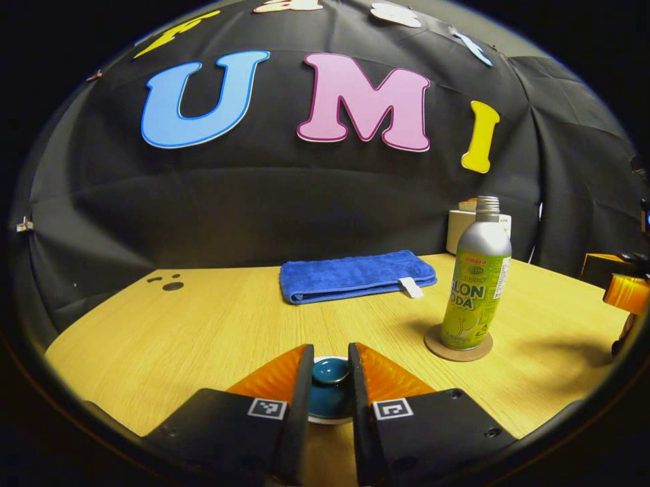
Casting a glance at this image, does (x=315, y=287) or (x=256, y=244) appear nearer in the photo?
(x=315, y=287)

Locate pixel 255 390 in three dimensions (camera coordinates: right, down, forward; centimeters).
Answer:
(-3.2, 7.3, 7.2)

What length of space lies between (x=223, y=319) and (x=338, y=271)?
0.249 meters

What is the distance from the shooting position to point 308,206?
1.773 ft

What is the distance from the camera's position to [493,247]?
0.542 feet

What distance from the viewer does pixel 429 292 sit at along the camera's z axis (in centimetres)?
37.9

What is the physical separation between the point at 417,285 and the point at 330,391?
0.340 metres

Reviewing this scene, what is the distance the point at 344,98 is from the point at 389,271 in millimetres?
508

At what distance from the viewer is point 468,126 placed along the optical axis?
1.693ft

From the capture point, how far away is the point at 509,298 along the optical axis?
30.4cm

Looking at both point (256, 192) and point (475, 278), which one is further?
point (256, 192)

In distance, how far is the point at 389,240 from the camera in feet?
2.015

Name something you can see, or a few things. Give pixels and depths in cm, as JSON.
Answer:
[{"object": "wooden table", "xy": [183, 338], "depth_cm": 22.6}, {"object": "round cork coaster", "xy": [462, 356], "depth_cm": 18.1}, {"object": "teal teacup lid", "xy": [330, 396], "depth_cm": 9.1}, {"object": "folded blue towel", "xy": [355, 276], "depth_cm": 41.8}]

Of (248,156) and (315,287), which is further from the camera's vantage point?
(248,156)

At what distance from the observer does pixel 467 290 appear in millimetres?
188

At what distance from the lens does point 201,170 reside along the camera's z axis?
1.470 feet

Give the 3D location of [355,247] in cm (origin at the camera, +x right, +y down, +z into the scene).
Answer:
(8.4, 1.4, 60.0)

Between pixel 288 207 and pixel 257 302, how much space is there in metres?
0.277
